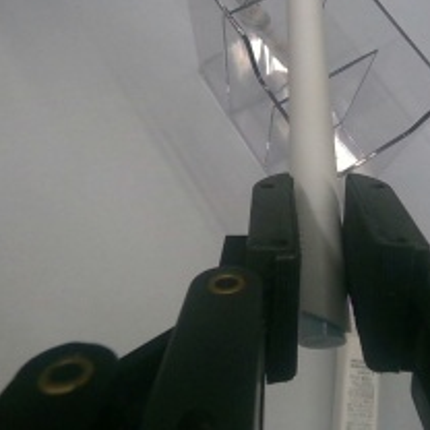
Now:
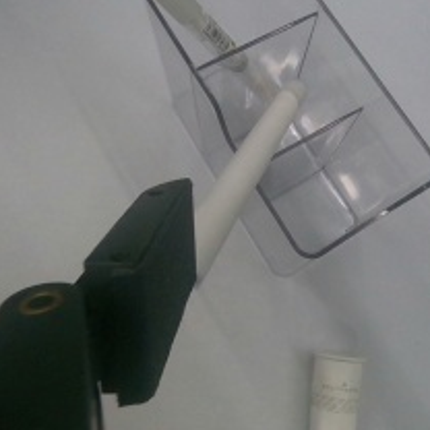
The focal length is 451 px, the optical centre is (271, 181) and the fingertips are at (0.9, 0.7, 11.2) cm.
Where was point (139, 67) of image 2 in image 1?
[167, 39]
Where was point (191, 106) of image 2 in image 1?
[221, 66]
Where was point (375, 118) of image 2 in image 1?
[389, 59]
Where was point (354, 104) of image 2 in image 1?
[370, 48]
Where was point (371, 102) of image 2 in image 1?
[386, 43]
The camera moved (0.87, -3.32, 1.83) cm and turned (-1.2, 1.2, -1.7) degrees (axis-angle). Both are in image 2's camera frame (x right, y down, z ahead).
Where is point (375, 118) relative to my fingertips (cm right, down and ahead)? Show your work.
Same point in image 1: (389, 59)
Lens distortion: small
Without the rotation = (389, 59) rotated by (1.2, -1.2, 1.7) degrees = (383, 53)
Disparity in y = 53 - 118 = -65 px
Pixels from centre = 53 - 181 = -128 px
Depth = (focal length × move down - pixels from centre × move ahead) / disparity = (451 × (-3.32) - (-128) × 1.83) / (-65) = (-1497.32 - (-234.24)) / (-65) = -1263.08 / (-65) = 19.4 cm
Right of the camera = (x - centre x) × depth / focal length = (375 - 271) × 19.4 / 451 = 4.5 cm
Down from the camera = (y - centre y) × depth / focal length = (118 - 181) × 19.4 / 451 = -2.7 cm
Offset = (right, down, depth) - fingertips = (4.5, -2.7, 19.4) - (0.9, 0.7, 11.2) = (3.6, -3.4, 8.2) cm
Between the fingers? no
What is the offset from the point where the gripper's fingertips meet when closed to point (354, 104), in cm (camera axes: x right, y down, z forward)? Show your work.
Same point in image 1: (370, 48)
Lens distortion: small
Without the rotation = (370, 48) rotated by (1.2, -1.2, 1.7) degrees = (365, 41)
Disparity in y = 41 - 104 = -63 px
Pixels from centre = 41 - 181 = -140 px
Depth = (focal length × move down - pixels from centre × move ahead) / disparity = (451 × (-3.32) - (-140) × 1.83) / (-63) = (-1497.32 - (-256.2)) / (-63) = -1241.12 / (-63) = 19.7 cm
Right of the camera = (x - centre x) × depth / focal length = (354 - 271) × 19.7 / 451 = 3.6 cm
Down from the camera = (y - centre y) × depth / focal length = (104 - 181) × 19.7 / 451 = -3.4 cm
Offset = (right, down, depth) - fingertips = (3.6, -3.4, 19.7) - (0.9, 0.7, 11.2) = (2.7, -4.1, 8.5) cm
Between the fingers? no
